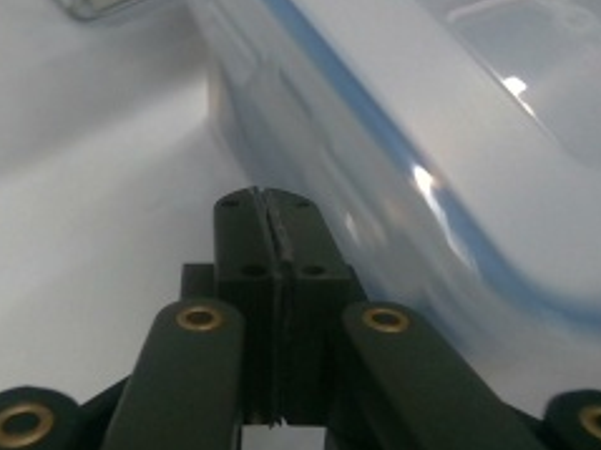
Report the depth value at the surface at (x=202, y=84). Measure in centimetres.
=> The surface at (x=202, y=84) has a depth from the camera of 18.1 cm.
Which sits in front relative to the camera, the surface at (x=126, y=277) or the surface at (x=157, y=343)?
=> Depth-wise, of the surface at (x=126, y=277) and the surface at (x=157, y=343), the nearer is the surface at (x=157, y=343).
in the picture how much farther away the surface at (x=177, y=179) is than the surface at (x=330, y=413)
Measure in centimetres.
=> In this image, the surface at (x=177, y=179) is behind the surface at (x=330, y=413) by roughly 7.5 cm.
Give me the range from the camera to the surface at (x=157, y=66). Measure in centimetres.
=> Measured from the camera, the surface at (x=157, y=66) is 18.2 cm away.
